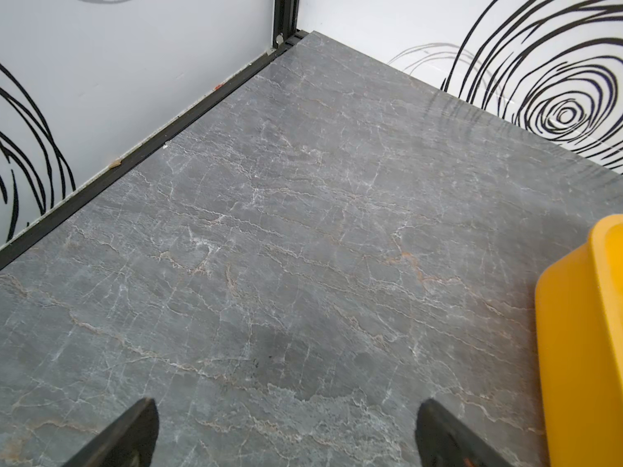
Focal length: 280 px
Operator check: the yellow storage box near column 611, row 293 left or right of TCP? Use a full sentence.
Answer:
The yellow storage box near column 611, row 293 is positioned to the gripper's right.
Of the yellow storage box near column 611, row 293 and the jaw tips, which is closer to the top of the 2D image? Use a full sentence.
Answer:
The yellow storage box near column 611, row 293 is nearer the top of the 2D image than the jaw tips.
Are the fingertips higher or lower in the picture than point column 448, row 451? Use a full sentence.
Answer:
The fingertips are higher in the picture.
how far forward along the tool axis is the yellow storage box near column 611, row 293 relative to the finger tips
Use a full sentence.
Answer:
Looking down the gripper's axis, the fingertips are behind the yellow storage box near column 611, row 293 by 8.5 cm.
